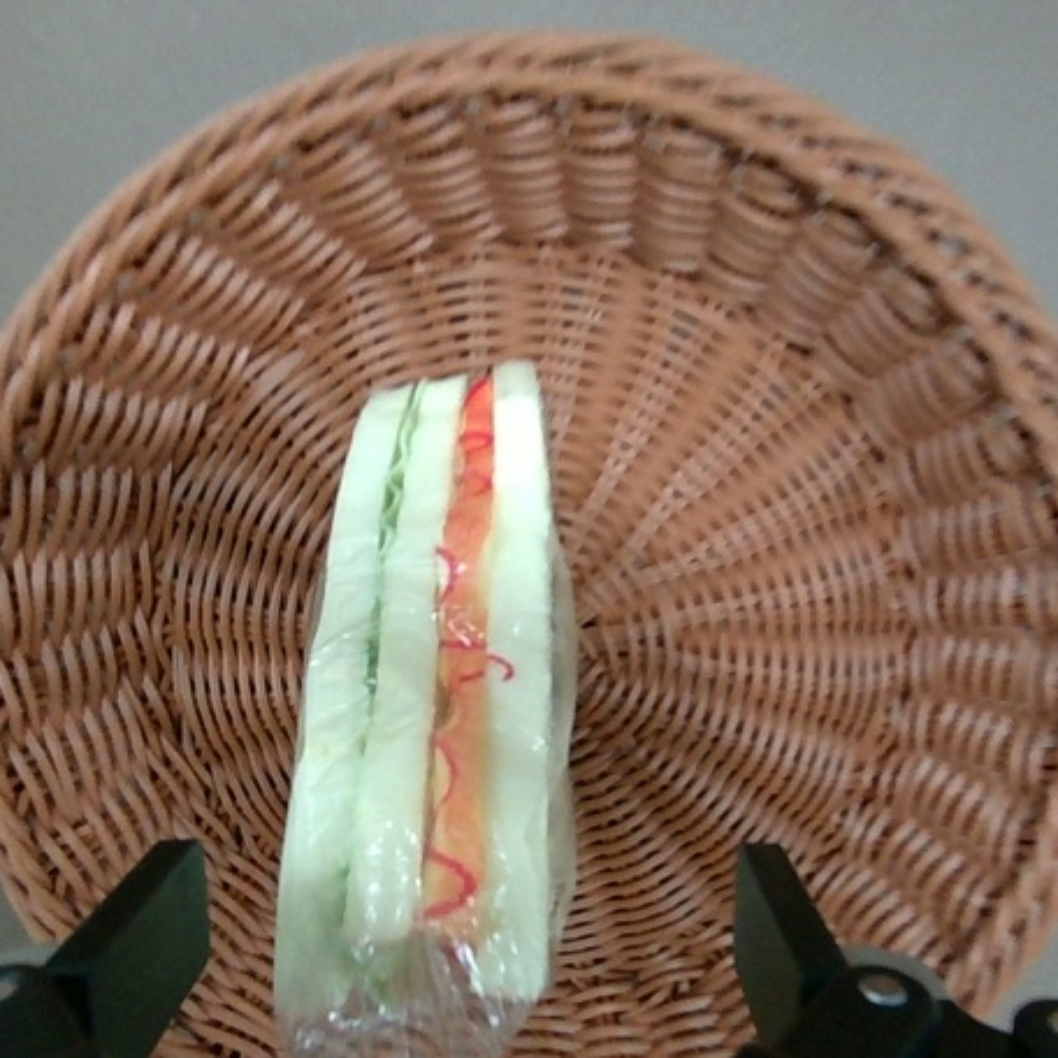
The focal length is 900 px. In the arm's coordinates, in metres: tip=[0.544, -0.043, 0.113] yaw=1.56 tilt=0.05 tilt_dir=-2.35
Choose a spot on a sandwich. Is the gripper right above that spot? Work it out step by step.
Sandwich: at (435, 722)
Spot straight below the gripper: (477, 857)
Offset right in the picture ~ -0.009 m
Offset up in the picture ~ 0.022 m
Picture right, in the arm's axes = (cos(yaw), sin(yaw)) = (cos(1.56), sin(1.56)) = (0.011, 1.000)
Picture up, in the arm's axes = (-sin(yaw), cos(yaw)) = (-1.000, 0.011)
Move = offset right * picture right + offset up * picture up = -0.009 * (0.011, 1.000) + 0.022 * (-1.000, 0.011) = (-0.022, -0.009) m
Goal = tip + move = (0.544, -0.043) + (-0.022, -0.009) = (0.522, -0.052) m
Distance to move = sqrt((-0.022)**2 + (-0.009)**2) = 0.024 m
Lined up (within 0.02 m)? 0.024 >= 0.02, so no
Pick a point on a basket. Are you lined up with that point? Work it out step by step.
Basket: at (841, 583)
Spot straight below the gripper: (477, 857)
Offset right in the picture ~ 0.092 m
Offset up in the picture ~ 0.036 m
Picture right, in the arm's axes = (cos(yaw), sin(yaw)) = (cos(1.56), sin(1.56)) = (0.011, 1.000)
Picture up, in the arm's axes = (-sin(yaw), cos(yaw)) = (-1.000, 0.011)
Move = offset right * picture right + offset up * picture up = 0.092 * (0.011, 1.000) + 0.036 * (-1.000, 0.011) = (-0.035, 0.092) m
Goal = tip + move = (0.544, -0.043) + (-0.035, 0.092) = (0.509, 0.049) m
Distance to move = sqrt((-0.035)**2 + 0.092**2) = 0.098 m
Lined up (within 0.02 m)? 0.098 >= 0.02, so no
